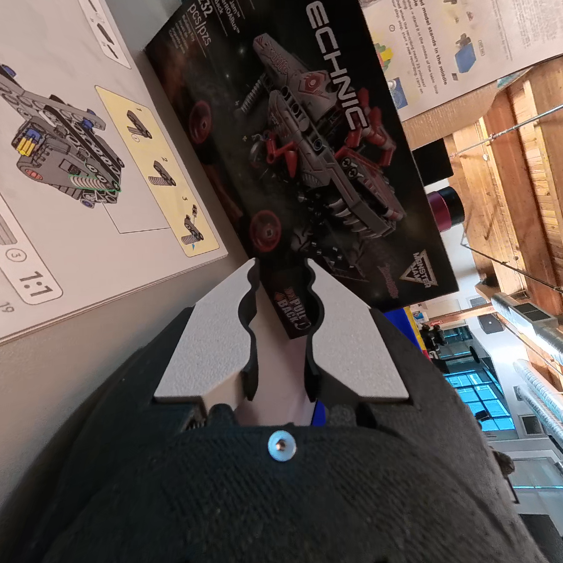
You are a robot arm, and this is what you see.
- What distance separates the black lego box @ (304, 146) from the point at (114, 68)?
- 4.9 inches
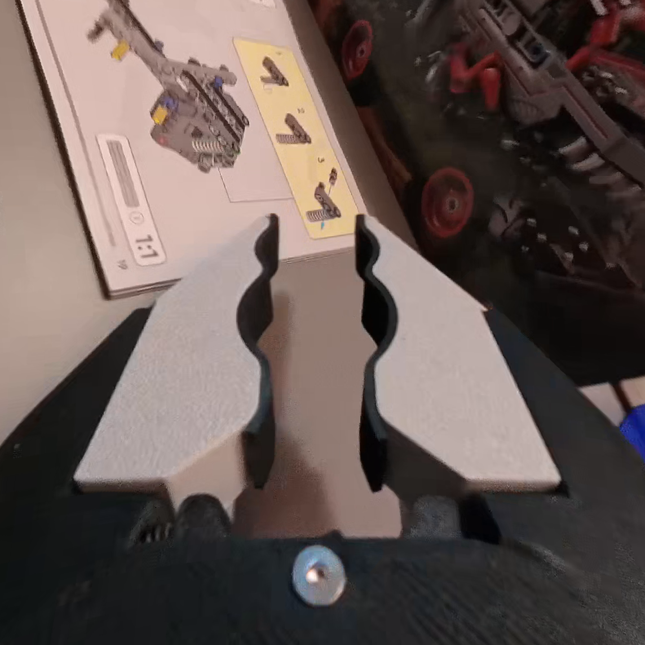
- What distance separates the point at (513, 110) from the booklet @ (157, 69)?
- 5.8 inches
